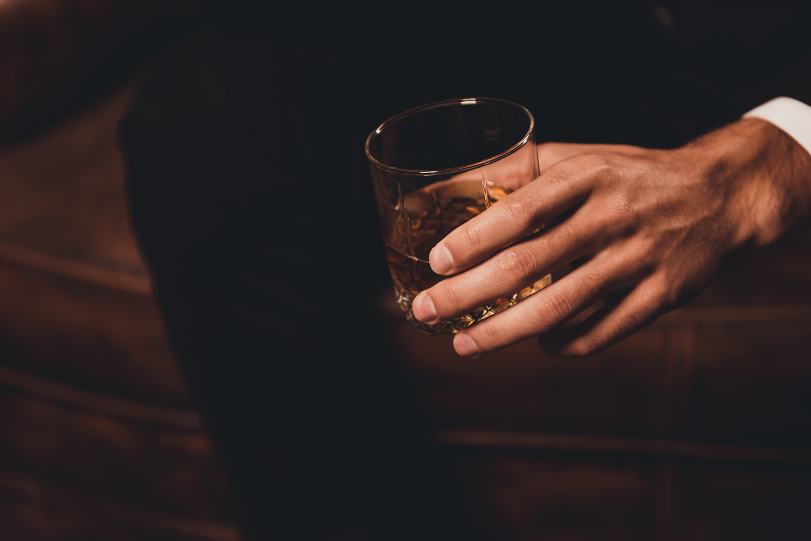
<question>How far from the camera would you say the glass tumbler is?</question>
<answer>36.1 centimetres</answer>
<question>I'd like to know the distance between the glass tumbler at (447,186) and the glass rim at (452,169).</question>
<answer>4.0 centimetres</answer>
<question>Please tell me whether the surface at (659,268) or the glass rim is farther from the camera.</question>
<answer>the surface at (659,268)</answer>
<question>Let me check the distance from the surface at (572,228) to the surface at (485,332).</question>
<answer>6.8 centimetres</answer>
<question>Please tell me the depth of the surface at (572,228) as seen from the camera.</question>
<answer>36.9 centimetres</answer>
